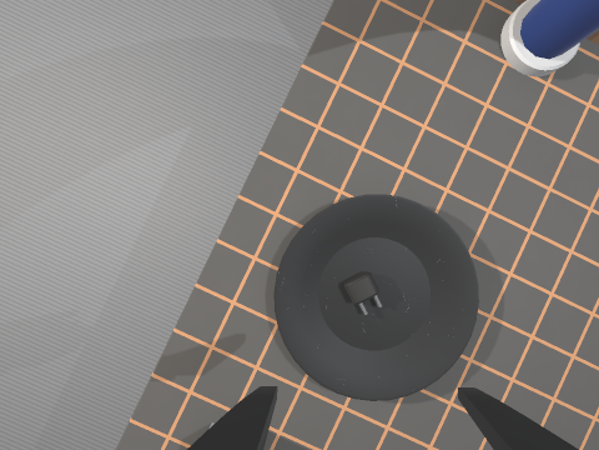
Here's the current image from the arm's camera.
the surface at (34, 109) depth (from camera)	138 centimeters
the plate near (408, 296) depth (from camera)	39 centimeters
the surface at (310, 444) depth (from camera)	40 centimeters
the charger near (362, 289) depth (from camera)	37 centimeters
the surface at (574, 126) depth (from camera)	39 centimeters
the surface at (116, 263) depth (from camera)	136 centimeters
